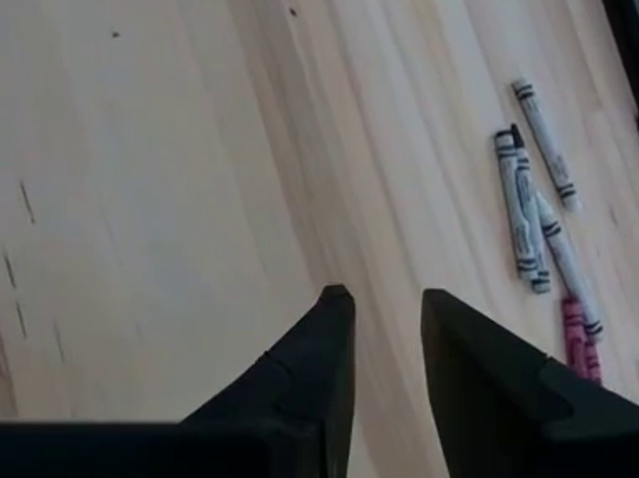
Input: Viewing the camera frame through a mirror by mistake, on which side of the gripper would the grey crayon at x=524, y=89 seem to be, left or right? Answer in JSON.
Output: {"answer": "left"}
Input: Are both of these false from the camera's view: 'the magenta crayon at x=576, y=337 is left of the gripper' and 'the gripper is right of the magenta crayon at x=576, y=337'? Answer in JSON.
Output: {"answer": "yes"}
